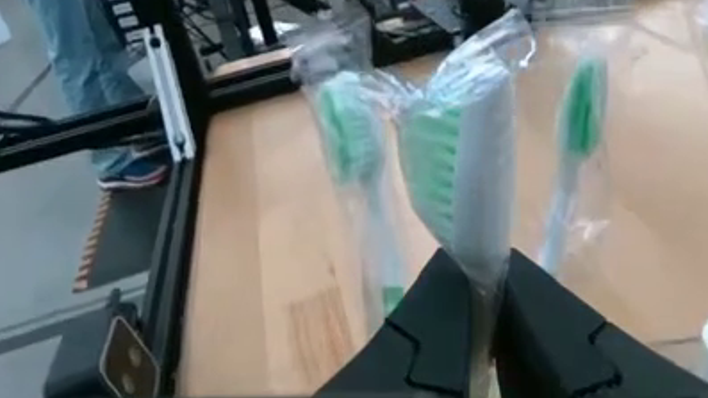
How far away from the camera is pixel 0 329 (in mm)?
1958

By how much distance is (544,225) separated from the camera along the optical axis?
35.1 cm

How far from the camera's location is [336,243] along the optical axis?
15.83 inches

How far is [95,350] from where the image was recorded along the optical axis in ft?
0.912

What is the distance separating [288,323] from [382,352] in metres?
0.288

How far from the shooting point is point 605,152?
410 millimetres

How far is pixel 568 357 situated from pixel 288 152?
19.36 inches

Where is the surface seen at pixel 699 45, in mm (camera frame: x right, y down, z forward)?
(321, -143, 495)

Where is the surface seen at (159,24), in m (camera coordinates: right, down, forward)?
(-0.199, -0.182, 0.623)

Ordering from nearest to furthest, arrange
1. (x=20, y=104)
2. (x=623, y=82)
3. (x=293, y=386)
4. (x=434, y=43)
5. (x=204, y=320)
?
(x=293, y=386)
(x=204, y=320)
(x=623, y=82)
(x=434, y=43)
(x=20, y=104)

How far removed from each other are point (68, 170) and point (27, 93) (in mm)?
1227

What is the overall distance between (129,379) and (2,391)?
1688mm

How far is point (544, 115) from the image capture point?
18.91 inches

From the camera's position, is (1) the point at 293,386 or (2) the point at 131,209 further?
(2) the point at 131,209

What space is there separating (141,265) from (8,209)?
106.0 cm

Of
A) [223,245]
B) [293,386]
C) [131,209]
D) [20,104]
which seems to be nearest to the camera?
[293,386]

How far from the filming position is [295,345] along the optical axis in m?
0.330

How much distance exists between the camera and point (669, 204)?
34.3 cm

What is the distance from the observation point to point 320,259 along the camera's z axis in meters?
0.391

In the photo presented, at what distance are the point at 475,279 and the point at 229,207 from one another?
0.413 meters

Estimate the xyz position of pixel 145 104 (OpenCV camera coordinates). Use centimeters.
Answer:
(-23.9, -11.0, 70.3)

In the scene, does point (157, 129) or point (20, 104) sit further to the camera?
point (20, 104)
